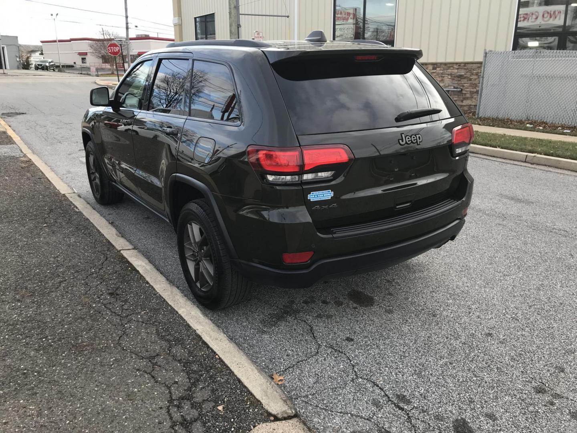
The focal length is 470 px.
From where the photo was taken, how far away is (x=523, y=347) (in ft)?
9.52

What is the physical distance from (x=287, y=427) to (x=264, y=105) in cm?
172

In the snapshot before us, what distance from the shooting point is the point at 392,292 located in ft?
11.8

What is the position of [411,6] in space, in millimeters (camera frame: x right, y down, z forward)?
(3924, -6703, 14914)

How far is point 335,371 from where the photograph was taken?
8.83ft

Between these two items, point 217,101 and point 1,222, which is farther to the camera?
point 1,222

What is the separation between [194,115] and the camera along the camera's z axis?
326 cm

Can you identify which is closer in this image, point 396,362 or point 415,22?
point 396,362

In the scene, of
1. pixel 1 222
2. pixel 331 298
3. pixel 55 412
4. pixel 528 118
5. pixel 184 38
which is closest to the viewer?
pixel 55 412

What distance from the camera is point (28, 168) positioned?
752cm

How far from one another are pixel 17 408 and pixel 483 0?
1463cm

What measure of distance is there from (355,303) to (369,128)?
1.35 metres

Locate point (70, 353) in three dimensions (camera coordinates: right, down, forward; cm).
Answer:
(-131, 83, 281)

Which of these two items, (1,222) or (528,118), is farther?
(528,118)

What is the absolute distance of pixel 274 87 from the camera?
2.72m

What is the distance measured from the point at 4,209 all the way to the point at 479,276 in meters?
5.23

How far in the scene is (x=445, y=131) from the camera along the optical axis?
3.11 meters

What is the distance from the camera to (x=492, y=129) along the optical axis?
11836 mm

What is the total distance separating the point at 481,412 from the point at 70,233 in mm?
4123

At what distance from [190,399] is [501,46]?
14.0 meters

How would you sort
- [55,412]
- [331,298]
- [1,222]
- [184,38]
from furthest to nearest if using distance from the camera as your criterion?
[184,38]
[1,222]
[331,298]
[55,412]

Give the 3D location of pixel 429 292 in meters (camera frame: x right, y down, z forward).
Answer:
(1.09, 0.59, 3.61)

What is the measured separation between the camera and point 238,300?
3217 millimetres
